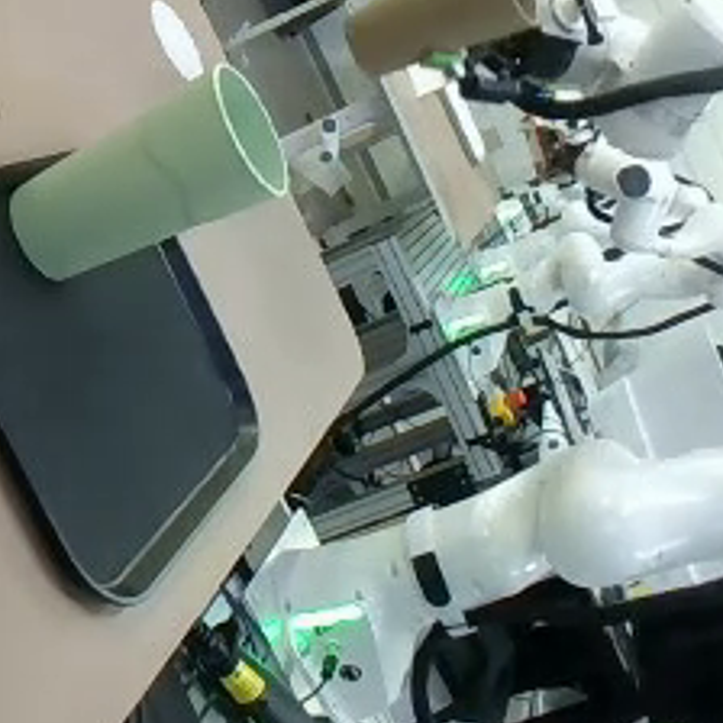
[request] Quick check: width of the mint cup at <201, 159> in cm?
[reply] 6.8
[request] What is the longest dimension of the mint cup at <201, 159> in cm?
[reply] 17.1
[request] Distance, the black tray at <101, 376> to the mint cup at <201, 159> in cm?
[reply] 16.9
